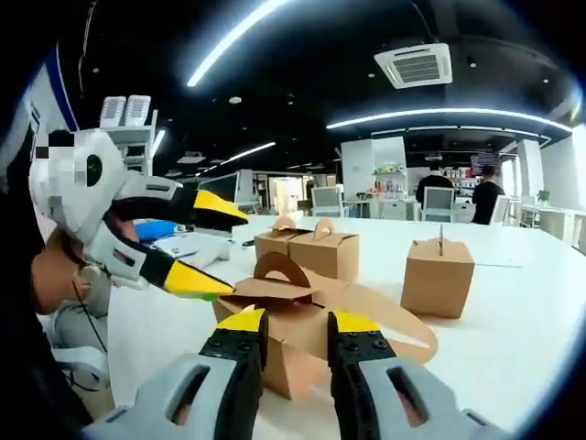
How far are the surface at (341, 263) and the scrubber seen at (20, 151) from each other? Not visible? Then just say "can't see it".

can't see it

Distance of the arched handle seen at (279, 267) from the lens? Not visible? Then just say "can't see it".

About 6.4 inches.

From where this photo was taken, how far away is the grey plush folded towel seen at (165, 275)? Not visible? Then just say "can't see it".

can't see it

